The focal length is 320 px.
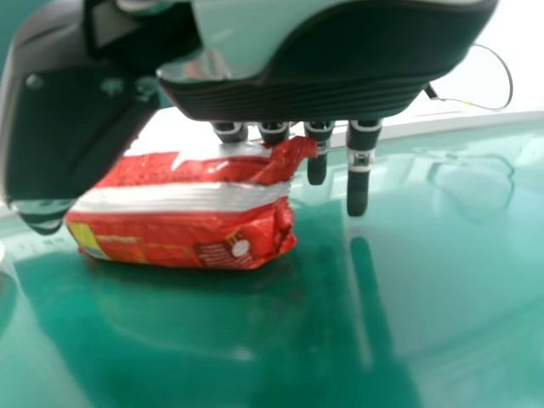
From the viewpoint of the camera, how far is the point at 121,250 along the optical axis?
5.96 inches

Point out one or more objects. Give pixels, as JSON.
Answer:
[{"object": "packet", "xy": [195, 213]}]

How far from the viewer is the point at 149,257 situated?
0.149 metres
